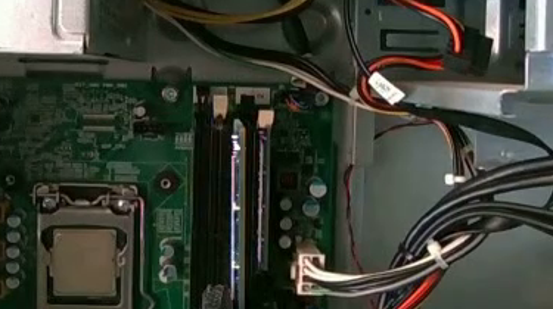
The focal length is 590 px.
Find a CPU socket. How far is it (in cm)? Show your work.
Pixel: (89, 222)
Edges: (37, 256), (134, 256)
Apparent span = 134 - 37 = 97 px
Physical span ~ 4.6 cm
Distance from the camera = focal length * physical span / apparent span = 590 * 4.6 / 97 = 28.0 cm
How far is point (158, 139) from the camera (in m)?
0.282
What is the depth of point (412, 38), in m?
0.286
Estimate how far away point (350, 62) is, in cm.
29.3
